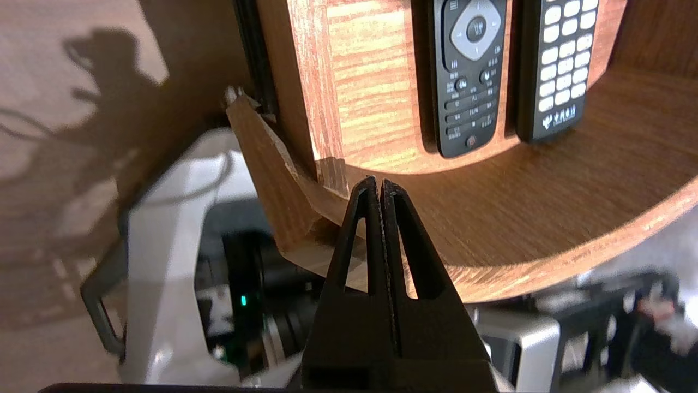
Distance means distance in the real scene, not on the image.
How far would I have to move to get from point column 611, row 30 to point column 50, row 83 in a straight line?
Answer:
Estimated: 0.706m.
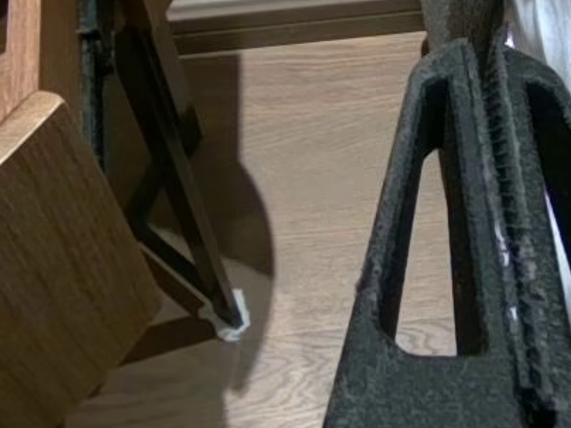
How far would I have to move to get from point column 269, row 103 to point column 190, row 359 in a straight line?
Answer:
Estimated: 0.317m.
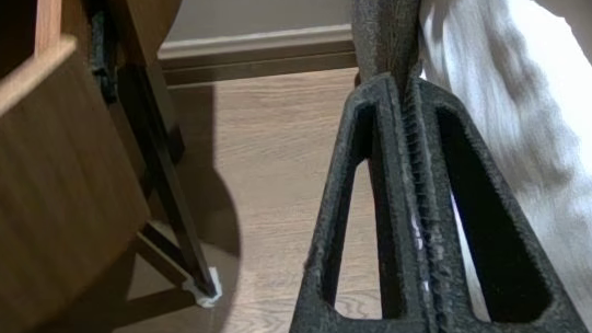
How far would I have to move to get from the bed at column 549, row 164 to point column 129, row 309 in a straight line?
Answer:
Estimated: 0.653m.
